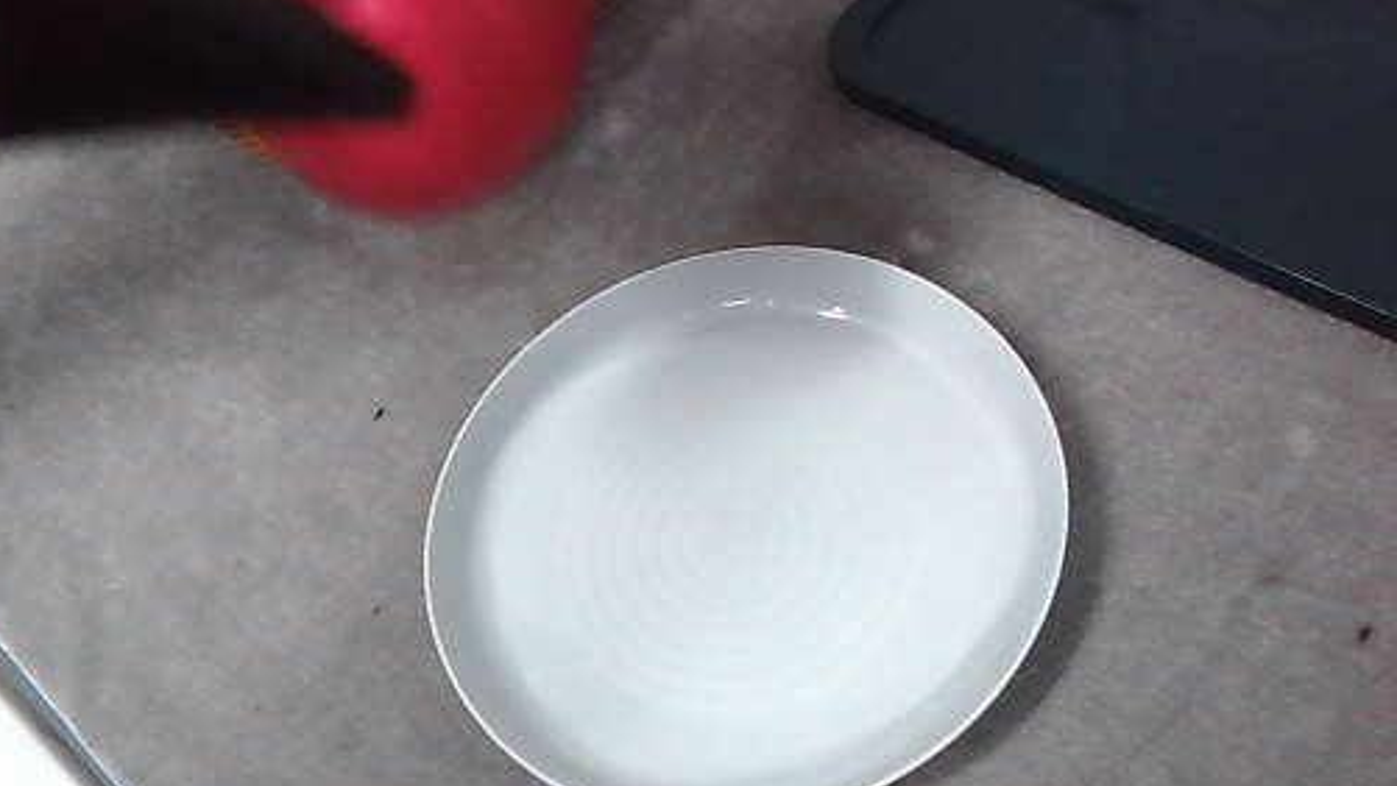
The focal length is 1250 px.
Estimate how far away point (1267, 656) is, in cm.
31.6
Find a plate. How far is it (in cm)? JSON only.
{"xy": [748, 536], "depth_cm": 37.4}
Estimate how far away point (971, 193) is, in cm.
39.8
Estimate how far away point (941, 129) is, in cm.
40.7
